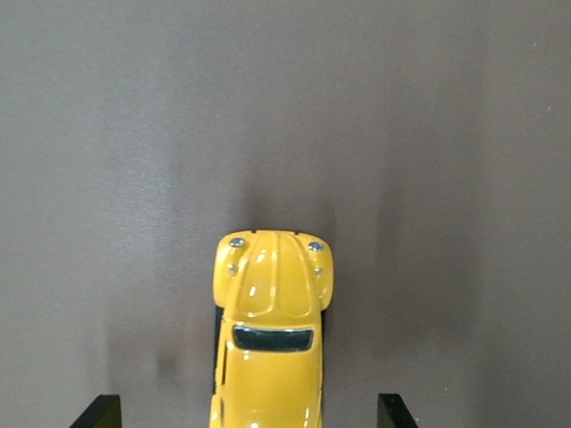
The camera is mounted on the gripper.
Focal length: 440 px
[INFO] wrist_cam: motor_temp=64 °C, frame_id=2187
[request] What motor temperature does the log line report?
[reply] 64 °C
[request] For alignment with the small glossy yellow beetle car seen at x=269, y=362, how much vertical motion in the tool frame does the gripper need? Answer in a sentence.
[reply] It's 1.8 cm up.
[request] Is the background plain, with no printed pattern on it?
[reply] Yes, it's plain
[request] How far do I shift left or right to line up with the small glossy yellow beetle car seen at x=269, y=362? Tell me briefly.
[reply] Best guess: 0.7 cm right.
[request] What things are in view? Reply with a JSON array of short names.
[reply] ["yellow toy car", "grey surface", "black gripper fingertips"]
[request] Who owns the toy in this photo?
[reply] I can't tell who owns it from a photo.
